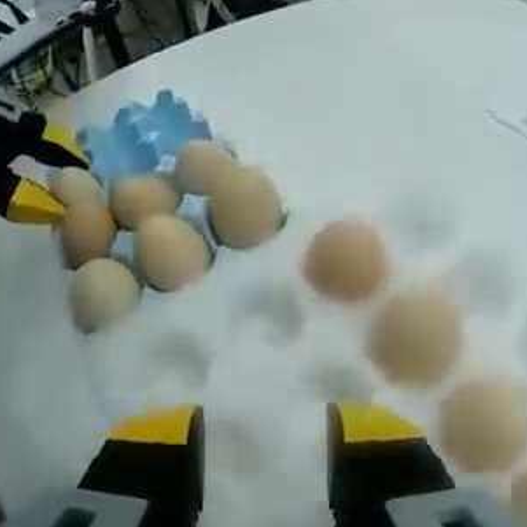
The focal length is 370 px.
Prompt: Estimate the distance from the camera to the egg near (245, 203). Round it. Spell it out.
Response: Eight inches

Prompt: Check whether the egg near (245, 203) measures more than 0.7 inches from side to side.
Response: Yep

